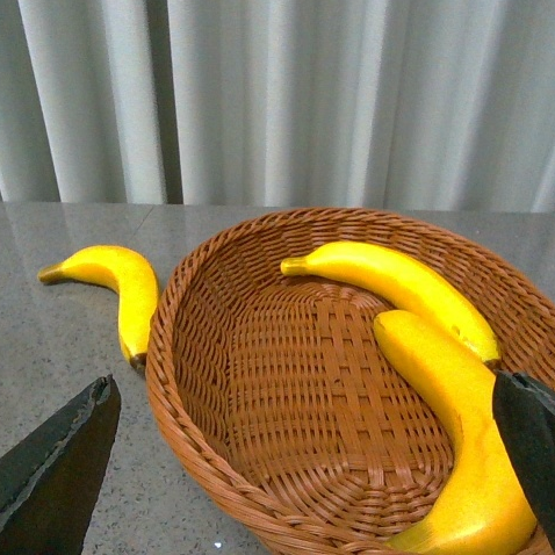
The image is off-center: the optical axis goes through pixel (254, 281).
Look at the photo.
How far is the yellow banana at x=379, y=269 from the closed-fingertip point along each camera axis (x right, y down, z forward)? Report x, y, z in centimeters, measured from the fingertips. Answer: 9.6, -3.3, 28.9
